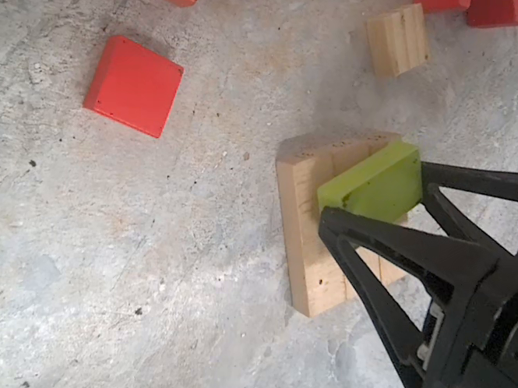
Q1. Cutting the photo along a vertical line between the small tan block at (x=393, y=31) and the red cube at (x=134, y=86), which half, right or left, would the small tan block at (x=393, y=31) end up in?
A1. Right.

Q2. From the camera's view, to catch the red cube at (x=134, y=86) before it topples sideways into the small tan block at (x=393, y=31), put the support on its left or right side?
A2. Right.

